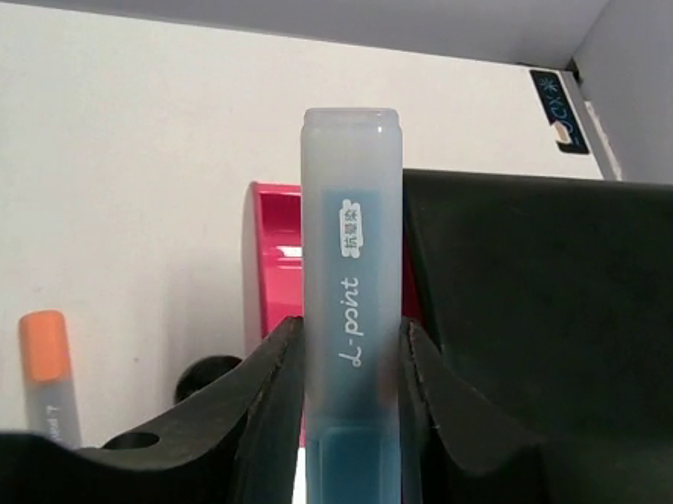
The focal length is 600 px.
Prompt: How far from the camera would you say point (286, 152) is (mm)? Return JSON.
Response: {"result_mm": 479}

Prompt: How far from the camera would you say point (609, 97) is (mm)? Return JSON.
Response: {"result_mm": 610}

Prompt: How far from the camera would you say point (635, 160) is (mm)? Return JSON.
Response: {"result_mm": 572}

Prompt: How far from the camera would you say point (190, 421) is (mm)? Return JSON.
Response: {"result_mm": 85}

